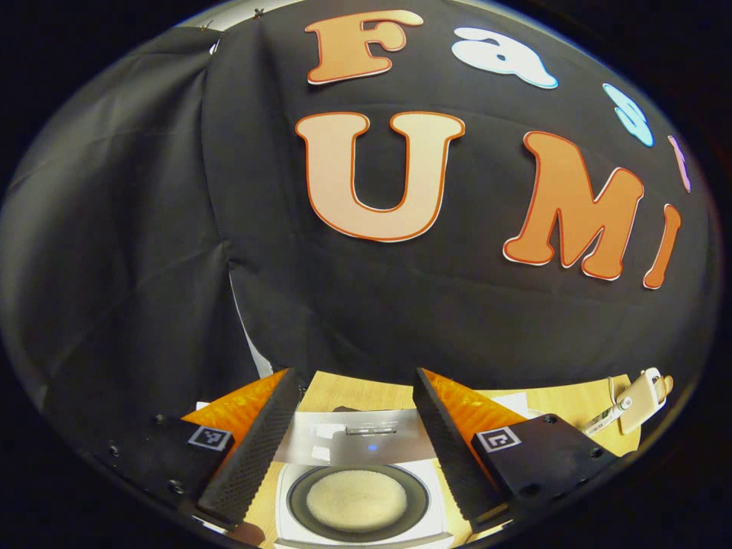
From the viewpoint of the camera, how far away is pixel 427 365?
2.082ft

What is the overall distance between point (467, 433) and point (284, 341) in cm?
80.1

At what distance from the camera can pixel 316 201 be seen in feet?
1.606

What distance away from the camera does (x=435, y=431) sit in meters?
0.094

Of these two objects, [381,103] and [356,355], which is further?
[356,355]

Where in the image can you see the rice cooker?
(356, 489)

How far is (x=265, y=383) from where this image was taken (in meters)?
0.121

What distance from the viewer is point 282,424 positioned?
0.102 meters

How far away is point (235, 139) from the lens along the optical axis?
441 millimetres

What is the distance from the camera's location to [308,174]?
46.1 centimetres

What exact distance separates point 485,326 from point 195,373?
786 mm

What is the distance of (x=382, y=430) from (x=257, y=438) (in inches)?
3.01

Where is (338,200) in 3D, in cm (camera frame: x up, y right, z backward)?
(17.0, -5.4, -47.3)

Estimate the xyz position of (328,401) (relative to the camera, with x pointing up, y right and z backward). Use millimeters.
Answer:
(-351, -89, -515)

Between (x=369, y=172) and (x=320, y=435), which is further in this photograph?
(x=369, y=172)

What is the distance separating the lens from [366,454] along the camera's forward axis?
10.8 cm

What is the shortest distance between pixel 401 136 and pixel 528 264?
0.368 m

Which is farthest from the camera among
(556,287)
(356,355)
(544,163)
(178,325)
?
(356,355)
